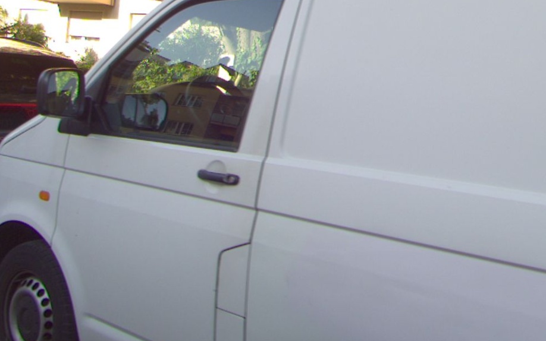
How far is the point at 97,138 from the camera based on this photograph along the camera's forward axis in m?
2.62

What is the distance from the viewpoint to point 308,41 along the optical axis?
198 cm

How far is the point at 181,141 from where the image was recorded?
2.71m

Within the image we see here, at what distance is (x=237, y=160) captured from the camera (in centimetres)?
290

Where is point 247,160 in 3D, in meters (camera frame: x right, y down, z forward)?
(-0.11, -0.05, 2.85)

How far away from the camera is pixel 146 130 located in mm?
2691

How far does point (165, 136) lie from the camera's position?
2661 millimetres

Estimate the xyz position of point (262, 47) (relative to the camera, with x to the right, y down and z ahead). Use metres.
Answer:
(-0.03, -0.42, 2.07)

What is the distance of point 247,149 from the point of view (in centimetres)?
238

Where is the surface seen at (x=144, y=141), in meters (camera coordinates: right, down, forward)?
(-0.49, -0.12, 2.47)

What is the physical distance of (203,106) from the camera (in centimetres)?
264

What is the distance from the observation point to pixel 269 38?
201cm
